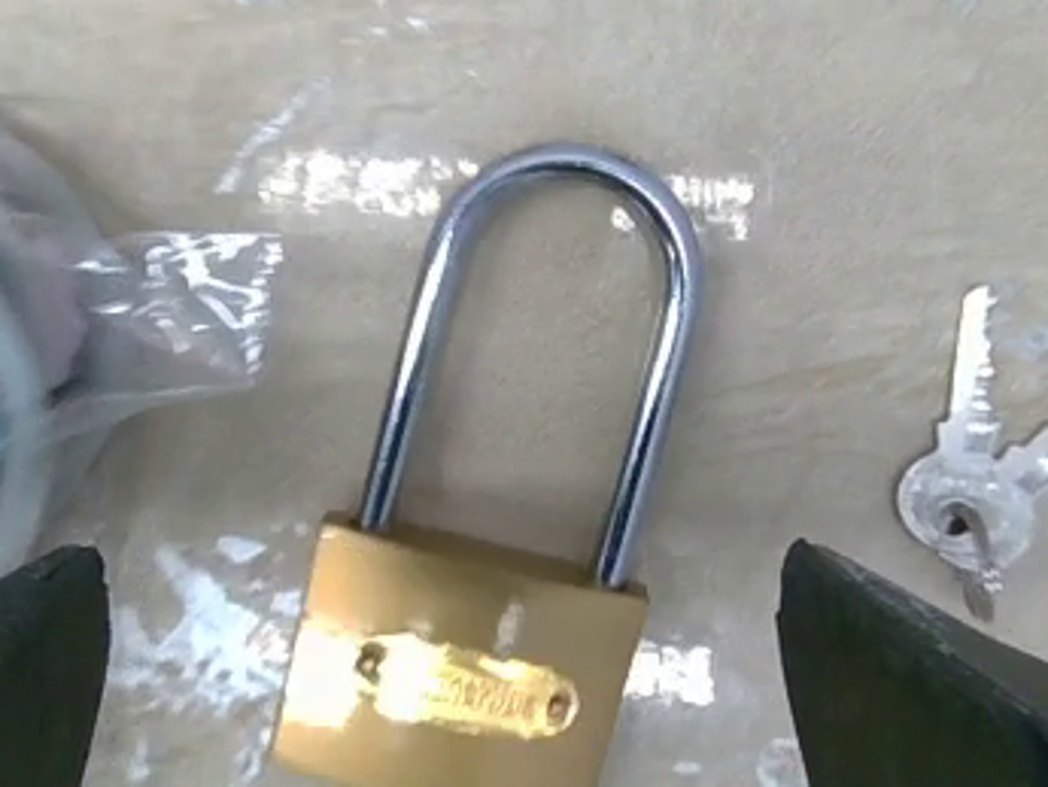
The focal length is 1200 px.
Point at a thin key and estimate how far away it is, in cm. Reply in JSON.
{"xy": [1031, 463], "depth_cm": 20.4}
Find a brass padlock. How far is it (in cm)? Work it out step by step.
Position in the image: (460, 670)
Opposite edges: (375, 446), (641, 509)
Size in the image = √((641 - 375)² + (509 - 446)²) = 273 px
Real size ≈ 4.7 cm
Depth = focal length × real size / size in the image = 1200 × 4.7 / 273 = 20.7 cm
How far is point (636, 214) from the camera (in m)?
0.201
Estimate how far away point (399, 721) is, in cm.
20.3
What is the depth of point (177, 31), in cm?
19.9
